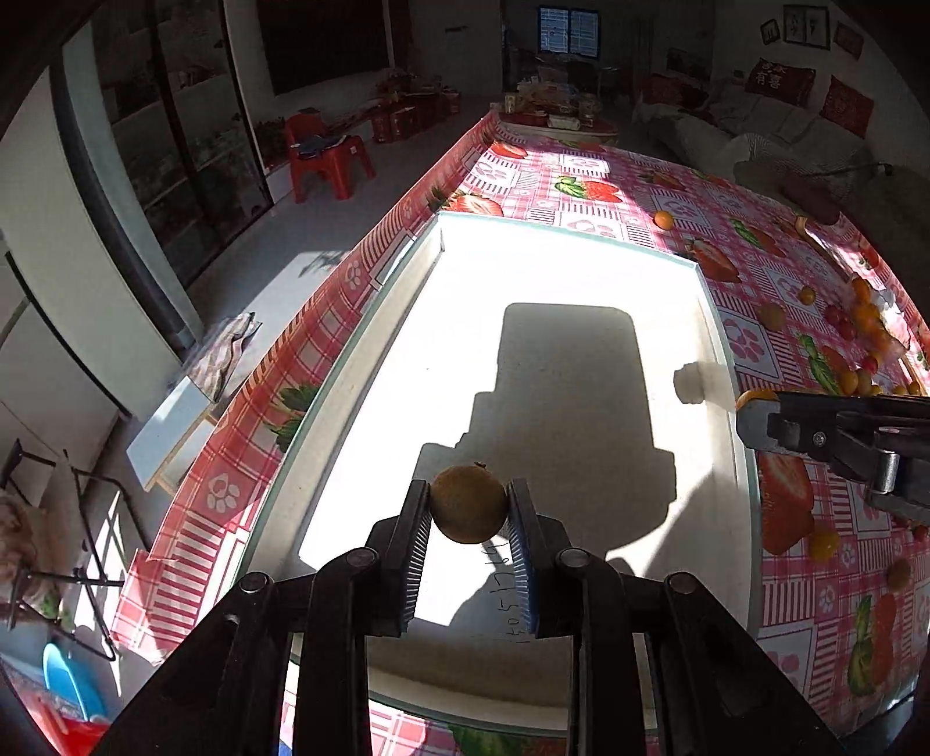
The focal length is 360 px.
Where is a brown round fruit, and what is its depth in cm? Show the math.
Location: (468, 503)
Edge pixels: (469, 465), (469, 544)
Apparent span = 544 - 465 = 79 px
Physical span: about 2.6 cm
Depth = focal length * physical span / apparent span = 360 * 2.6 / 79 = 11.8 cm
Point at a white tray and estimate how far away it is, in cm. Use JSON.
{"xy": [714, 328], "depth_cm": 18.8}
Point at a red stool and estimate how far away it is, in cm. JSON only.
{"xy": [329, 157], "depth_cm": 147.9}
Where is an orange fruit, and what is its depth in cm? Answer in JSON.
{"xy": [754, 395], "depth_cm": 11.5}
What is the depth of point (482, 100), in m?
3.31
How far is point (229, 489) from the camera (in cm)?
13.6
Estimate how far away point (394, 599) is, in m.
0.07
